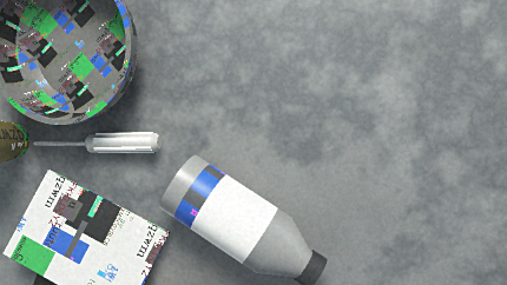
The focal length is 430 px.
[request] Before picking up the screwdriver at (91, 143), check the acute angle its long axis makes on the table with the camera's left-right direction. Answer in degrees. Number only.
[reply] 1
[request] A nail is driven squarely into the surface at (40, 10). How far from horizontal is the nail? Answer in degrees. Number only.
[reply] 47
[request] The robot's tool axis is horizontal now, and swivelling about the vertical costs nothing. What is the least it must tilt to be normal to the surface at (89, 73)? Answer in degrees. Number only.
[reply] 90
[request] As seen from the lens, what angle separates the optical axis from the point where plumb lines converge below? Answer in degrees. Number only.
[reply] 9
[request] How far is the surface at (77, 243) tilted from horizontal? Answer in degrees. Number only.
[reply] 16
